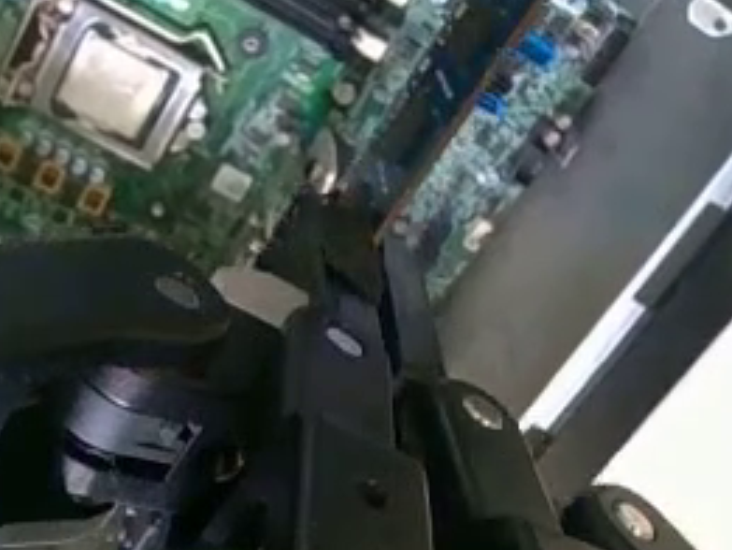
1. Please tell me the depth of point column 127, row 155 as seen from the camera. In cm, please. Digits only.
41.8
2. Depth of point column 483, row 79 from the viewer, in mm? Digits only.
156
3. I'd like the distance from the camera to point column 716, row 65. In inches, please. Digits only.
13.2
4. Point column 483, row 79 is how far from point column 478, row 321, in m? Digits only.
0.269
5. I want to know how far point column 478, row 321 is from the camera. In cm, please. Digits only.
42.0
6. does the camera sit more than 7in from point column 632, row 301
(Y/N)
Y.
